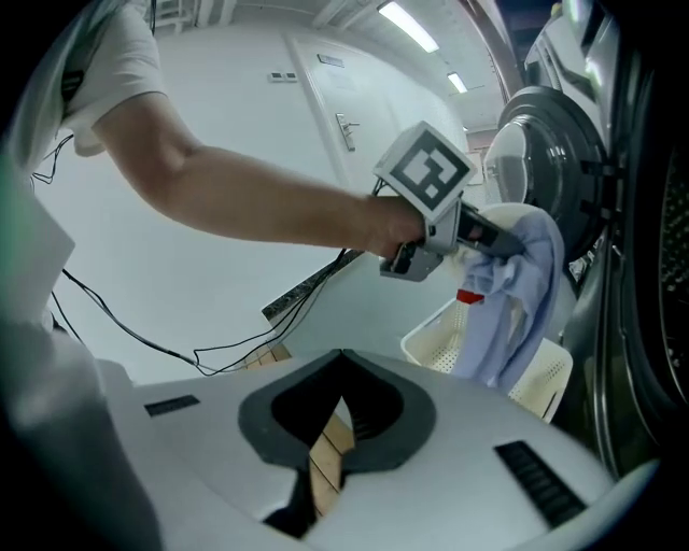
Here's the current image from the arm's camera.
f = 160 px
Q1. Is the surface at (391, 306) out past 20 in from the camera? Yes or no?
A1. Yes

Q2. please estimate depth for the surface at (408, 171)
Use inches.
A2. 4.7 in

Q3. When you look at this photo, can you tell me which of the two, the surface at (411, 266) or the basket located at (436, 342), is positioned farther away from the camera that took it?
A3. The basket located at (436, 342)

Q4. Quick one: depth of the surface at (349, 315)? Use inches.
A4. 31.0 in

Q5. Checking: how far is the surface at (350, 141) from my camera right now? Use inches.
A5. 44.4 in

